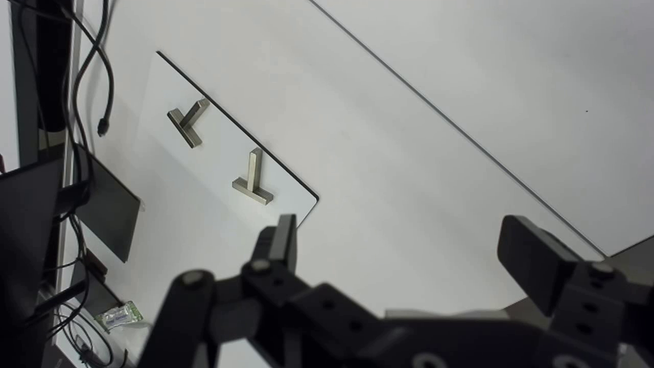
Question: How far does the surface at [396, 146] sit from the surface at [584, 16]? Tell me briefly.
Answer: About 189 mm apart.

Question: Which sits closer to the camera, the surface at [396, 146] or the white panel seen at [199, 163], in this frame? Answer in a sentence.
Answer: Pretty sure it's the surface at [396, 146].

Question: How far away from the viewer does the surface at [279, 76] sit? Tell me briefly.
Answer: Approximately 441 mm.

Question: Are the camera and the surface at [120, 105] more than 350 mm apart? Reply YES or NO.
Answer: YES

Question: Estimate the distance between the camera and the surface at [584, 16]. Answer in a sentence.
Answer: It's about 272 mm away.

